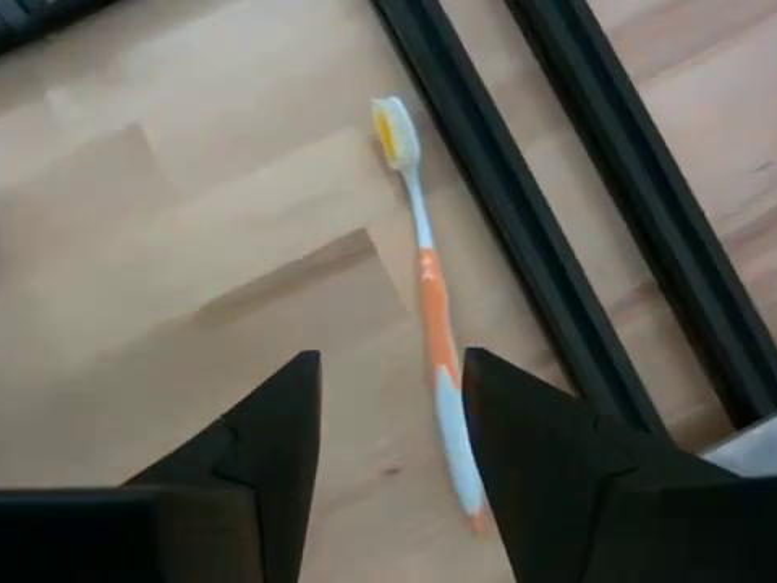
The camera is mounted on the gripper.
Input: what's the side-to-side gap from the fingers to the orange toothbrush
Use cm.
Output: 2.2 cm to the right
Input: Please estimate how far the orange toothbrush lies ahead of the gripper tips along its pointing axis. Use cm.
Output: 11.4 cm
